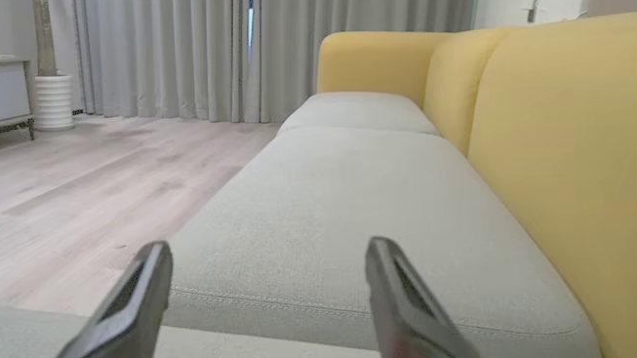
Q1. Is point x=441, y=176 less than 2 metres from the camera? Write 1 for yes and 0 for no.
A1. 1

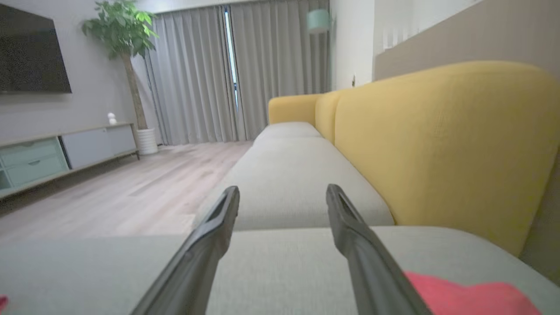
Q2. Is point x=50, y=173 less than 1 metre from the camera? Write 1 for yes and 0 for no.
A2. 0

